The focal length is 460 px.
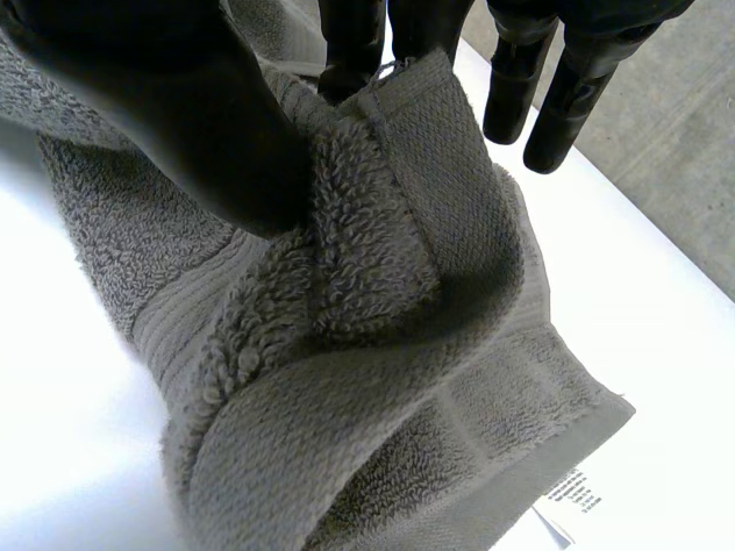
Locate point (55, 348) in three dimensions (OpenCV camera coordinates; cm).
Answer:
(-18.7, 4.4, 27.1)

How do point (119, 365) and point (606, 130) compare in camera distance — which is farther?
point (606, 130)

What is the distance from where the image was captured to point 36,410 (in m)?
0.25

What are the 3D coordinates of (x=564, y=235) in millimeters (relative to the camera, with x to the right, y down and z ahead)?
(208, -42, 484)

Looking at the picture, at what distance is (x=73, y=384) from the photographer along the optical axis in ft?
0.86

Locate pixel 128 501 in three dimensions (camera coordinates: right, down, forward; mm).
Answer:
(-123, 117, 234)

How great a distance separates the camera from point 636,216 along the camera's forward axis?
22.66 inches

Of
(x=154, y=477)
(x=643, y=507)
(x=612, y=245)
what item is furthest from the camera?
(x=612, y=245)

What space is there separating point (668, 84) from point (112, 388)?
2.260 feet

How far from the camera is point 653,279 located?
1.611 feet

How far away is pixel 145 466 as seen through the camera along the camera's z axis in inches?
9.97

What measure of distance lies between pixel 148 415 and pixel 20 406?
65mm

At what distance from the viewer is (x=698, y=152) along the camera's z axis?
0.56m

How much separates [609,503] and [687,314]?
9.96 inches

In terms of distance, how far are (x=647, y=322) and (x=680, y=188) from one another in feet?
0.77

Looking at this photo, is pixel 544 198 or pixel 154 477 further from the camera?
pixel 544 198

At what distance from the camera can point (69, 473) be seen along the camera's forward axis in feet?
0.76

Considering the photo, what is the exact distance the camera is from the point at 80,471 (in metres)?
0.23

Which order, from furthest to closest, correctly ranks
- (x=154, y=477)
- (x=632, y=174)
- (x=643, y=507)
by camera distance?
1. (x=632, y=174)
2. (x=643, y=507)
3. (x=154, y=477)

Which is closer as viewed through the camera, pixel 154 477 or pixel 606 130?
pixel 154 477

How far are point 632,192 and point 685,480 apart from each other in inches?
15.57

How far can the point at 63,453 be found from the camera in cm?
23.6

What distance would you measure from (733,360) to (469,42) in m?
0.65
